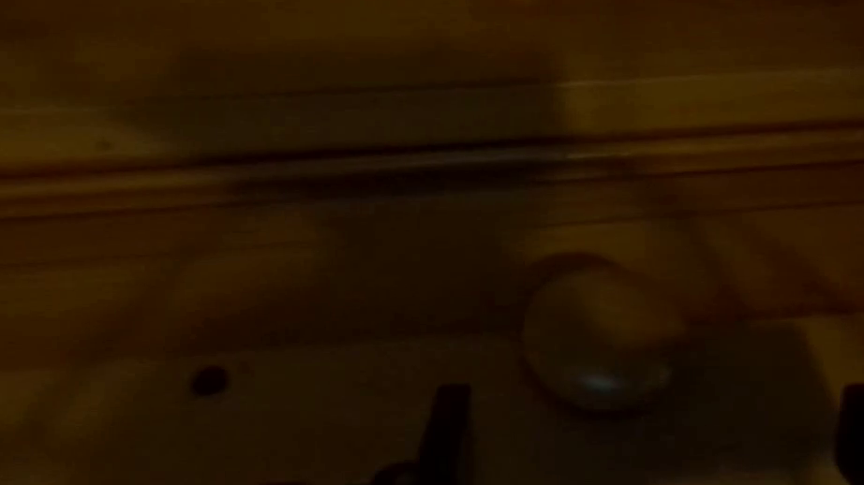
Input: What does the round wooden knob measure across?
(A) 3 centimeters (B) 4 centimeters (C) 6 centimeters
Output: B
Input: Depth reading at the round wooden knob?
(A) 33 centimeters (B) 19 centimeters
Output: B
